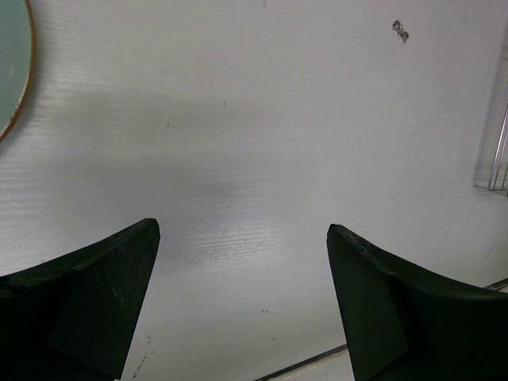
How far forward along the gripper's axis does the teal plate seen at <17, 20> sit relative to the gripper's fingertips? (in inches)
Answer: Approximately 4.1 in.
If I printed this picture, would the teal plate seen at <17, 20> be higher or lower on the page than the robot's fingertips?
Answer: In the picture, the teal plate seen at <17, 20> appears higher than the robot's fingertips.
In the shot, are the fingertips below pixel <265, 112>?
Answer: Yes.
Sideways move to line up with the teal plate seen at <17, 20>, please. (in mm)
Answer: About 129 mm left, I think.
